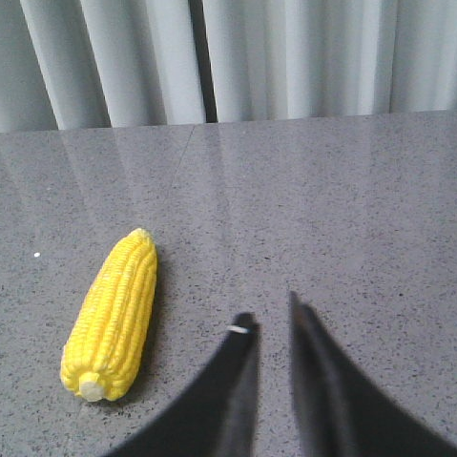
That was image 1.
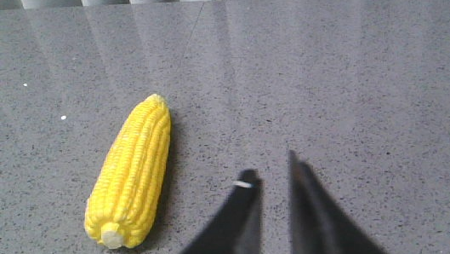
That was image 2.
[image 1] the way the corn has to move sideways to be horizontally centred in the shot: right.
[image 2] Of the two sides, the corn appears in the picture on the left.
